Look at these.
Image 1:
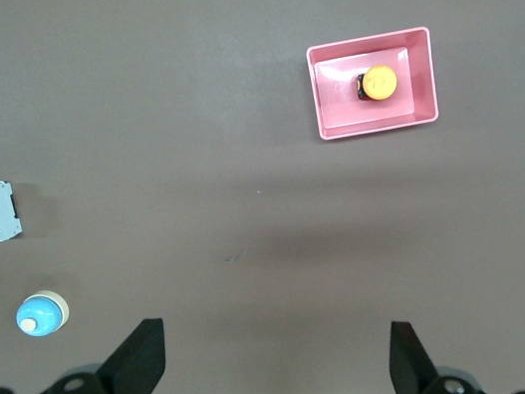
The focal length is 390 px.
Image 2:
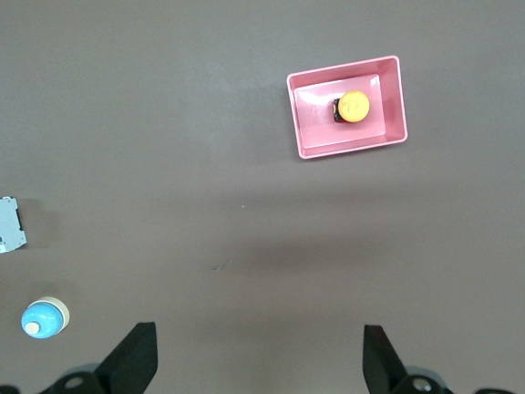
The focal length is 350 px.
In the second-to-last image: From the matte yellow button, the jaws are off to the left as seen in the photo.
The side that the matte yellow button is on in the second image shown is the right.
